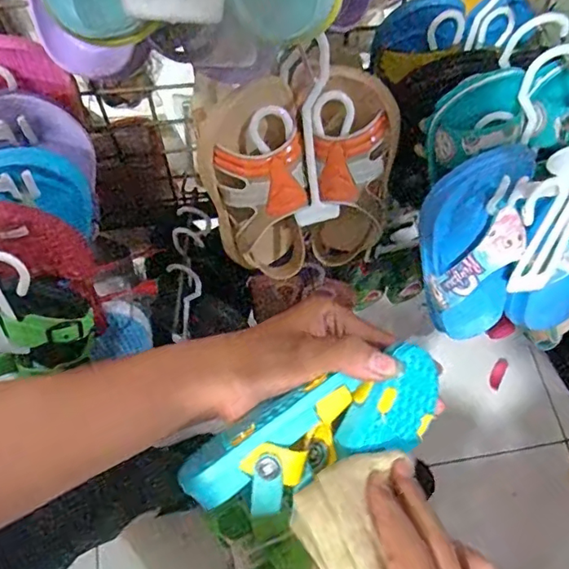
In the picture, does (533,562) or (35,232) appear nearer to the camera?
(35,232)

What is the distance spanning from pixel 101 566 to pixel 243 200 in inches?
25.25

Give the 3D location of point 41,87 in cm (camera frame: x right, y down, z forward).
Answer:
(-21.8, -17.7, 47.4)

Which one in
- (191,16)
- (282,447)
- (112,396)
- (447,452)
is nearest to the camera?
(191,16)

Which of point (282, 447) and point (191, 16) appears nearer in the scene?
point (191, 16)

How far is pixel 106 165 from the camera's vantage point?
623 mm

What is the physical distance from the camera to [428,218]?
41.8cm

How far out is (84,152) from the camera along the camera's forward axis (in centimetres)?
47.2

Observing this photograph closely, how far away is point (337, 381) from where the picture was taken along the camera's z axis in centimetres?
31.3

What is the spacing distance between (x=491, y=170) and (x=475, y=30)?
0.546 ft

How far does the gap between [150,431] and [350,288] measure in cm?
47.6

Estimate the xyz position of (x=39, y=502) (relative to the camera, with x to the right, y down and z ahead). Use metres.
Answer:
(-0.152, 0.135, 0.326)

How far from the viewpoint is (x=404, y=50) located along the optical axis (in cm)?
49.7

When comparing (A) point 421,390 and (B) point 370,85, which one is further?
(B) point 370,85

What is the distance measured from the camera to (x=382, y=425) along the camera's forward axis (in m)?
0.313

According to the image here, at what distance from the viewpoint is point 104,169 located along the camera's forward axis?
627 mm

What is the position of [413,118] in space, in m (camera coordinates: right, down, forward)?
(0.116, -0.150, 0.475)

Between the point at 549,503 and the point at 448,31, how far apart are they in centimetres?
75.1

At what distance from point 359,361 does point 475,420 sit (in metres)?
0.703

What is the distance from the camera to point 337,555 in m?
0.263

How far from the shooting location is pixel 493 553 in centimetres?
83.1

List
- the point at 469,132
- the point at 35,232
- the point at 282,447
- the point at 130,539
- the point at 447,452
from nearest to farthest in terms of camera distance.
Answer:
the point at 282,447, the point at 35,232, the point at 469,132, the point at 130,539, the point at 447,452

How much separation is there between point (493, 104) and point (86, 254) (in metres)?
0.348
